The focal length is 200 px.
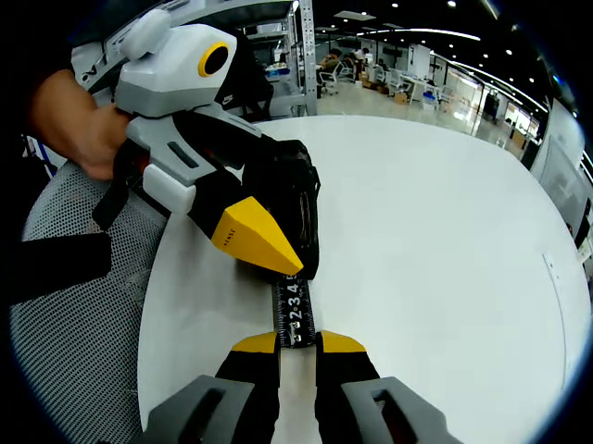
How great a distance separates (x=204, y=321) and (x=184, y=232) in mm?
108

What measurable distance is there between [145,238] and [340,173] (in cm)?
26.2

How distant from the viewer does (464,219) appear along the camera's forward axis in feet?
0.586

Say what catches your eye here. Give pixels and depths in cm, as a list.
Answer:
- blade [295,309]: 12.4 cm

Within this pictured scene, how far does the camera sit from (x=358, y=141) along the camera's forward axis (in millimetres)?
296

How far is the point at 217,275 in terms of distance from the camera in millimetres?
162

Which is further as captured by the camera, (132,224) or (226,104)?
(226,104)

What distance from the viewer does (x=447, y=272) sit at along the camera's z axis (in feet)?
0.471

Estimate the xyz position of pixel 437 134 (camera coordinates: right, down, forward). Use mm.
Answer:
(335, -243, 338)

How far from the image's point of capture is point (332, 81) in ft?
10.797

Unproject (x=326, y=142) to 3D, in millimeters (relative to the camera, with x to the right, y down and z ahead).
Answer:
(46, -153, 296)

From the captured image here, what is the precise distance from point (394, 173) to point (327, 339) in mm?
227

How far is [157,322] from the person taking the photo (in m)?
0.133

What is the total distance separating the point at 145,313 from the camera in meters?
0.137

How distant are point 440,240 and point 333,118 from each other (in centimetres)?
35.9

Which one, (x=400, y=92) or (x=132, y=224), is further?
(x=400, y=92)

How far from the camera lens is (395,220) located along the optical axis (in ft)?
0.604

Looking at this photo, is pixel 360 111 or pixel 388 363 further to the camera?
pixel 360 111
